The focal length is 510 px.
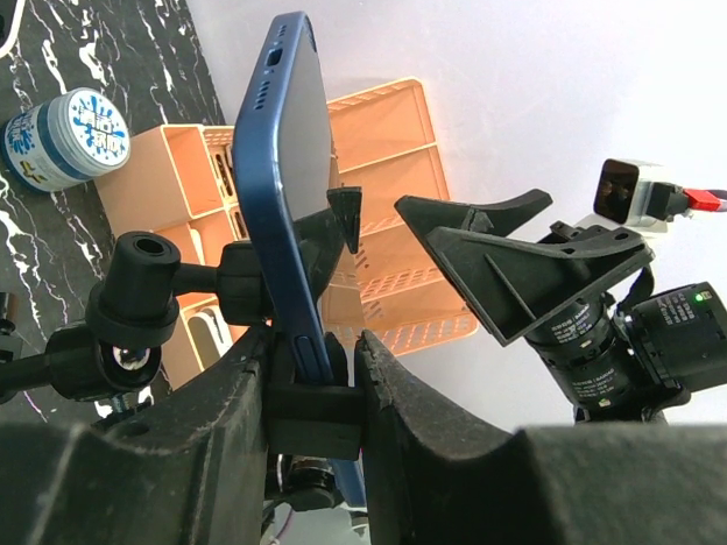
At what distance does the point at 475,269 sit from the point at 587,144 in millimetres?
431

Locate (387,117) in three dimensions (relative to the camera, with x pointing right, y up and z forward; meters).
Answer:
(0.030, 0.206, 0.673)

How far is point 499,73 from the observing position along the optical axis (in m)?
0.645

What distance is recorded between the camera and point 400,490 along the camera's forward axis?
6.2 centimetres

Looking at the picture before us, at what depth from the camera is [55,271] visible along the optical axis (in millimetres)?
386

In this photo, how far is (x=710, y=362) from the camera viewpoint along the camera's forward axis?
0.346 meters

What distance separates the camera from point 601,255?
30.0 centimetres

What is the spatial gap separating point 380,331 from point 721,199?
0.460 metres

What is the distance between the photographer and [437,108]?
2.203ft

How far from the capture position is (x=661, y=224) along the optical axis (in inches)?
14.05

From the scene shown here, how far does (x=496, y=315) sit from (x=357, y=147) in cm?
43.9

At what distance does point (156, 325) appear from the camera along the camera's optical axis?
0.495 ft

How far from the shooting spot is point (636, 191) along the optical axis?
1.145 ft

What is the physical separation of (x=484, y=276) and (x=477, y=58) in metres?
0.441

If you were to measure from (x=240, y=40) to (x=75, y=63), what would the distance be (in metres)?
0.296

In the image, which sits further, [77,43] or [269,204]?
[77,43]

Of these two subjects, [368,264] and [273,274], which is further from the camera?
[368,264]

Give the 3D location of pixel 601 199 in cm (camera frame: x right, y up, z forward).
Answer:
(17.3, 5.3, 38.2)

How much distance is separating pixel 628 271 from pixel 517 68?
421 mm

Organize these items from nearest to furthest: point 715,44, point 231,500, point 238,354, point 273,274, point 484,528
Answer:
point 484,528 → point 231,500 → point 273,274 → point 238,354 → point 715,44

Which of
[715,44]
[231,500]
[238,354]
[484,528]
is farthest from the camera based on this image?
[715,44]

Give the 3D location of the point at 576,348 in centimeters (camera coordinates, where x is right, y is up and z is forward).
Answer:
(14.8, -5.4, 36.4)

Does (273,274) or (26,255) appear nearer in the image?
(273,274)
